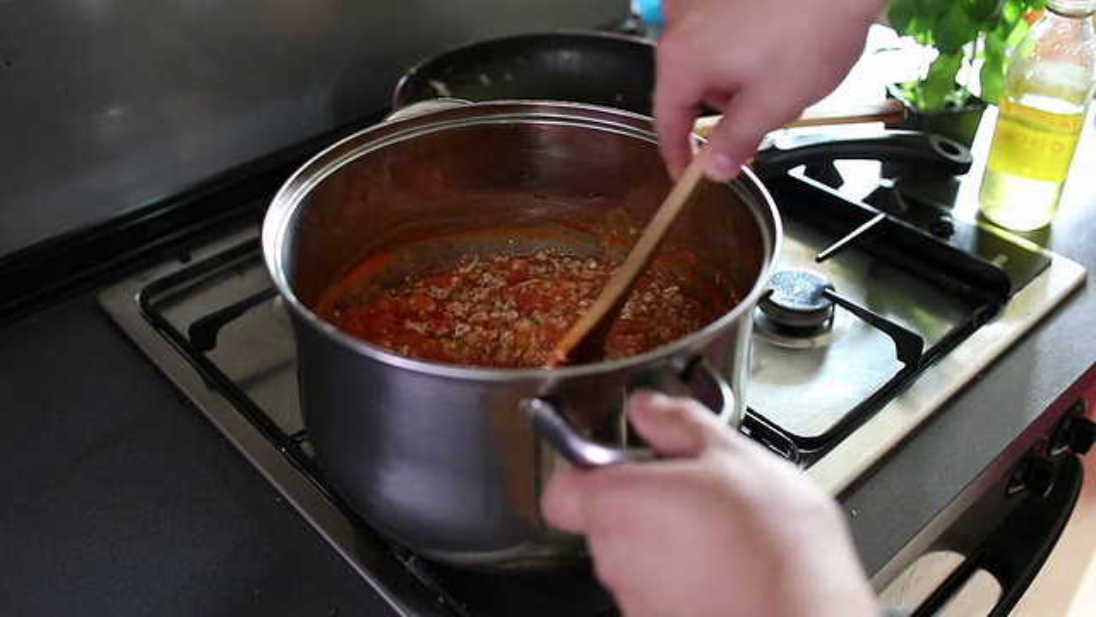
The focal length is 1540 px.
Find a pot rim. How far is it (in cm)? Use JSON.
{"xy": [504, 115], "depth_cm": 83.8}
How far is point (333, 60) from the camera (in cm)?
107.4
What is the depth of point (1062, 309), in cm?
94.1
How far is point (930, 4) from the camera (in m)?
1.007
